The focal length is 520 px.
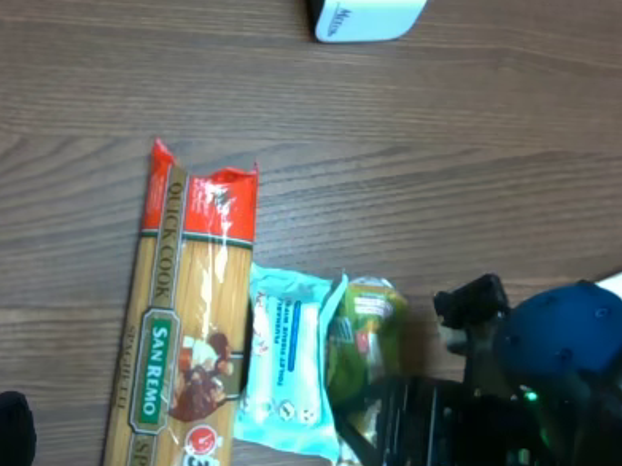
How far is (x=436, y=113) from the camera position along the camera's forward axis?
0.469 metres

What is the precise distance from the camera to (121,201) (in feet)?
1.241

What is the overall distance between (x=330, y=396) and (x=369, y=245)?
129 millimetres

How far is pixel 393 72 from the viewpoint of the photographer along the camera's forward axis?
46.4 cm

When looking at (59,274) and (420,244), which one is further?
(420,244)

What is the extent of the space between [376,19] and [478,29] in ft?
0.415

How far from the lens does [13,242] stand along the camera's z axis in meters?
0.353

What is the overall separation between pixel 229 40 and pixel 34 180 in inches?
7.42

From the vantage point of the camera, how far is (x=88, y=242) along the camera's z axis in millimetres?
367

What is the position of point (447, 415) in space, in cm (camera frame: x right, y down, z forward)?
(7.7, 10.3, 29.1)

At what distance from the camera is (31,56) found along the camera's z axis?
1.239 ft

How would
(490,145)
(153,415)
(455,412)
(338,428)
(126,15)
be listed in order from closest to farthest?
(455,412)
(153,415)
(338,428)
(126,15)
(490,145)

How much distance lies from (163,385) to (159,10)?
29.1cm

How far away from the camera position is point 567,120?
511 mm

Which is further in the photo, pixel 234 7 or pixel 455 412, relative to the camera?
pixel 234 7

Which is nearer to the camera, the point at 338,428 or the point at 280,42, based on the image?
the point at 338,428

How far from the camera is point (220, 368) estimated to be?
0.343m

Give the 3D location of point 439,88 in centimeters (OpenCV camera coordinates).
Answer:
(11.7, -13.2, 47.5)

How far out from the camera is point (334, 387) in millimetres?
360

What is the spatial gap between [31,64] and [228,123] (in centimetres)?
15.1

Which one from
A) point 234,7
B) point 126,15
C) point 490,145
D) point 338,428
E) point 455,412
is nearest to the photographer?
point 455,412

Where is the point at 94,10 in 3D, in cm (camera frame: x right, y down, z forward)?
(-16.9, -17.3, 39.7)

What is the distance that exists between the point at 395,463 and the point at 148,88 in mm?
318
